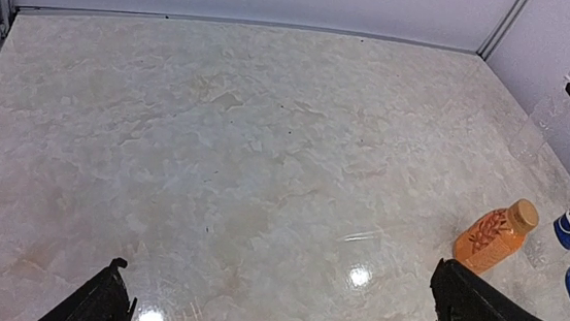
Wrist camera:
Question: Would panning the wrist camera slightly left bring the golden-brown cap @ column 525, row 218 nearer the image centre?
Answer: No.

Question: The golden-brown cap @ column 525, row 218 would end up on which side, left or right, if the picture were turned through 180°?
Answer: Left.

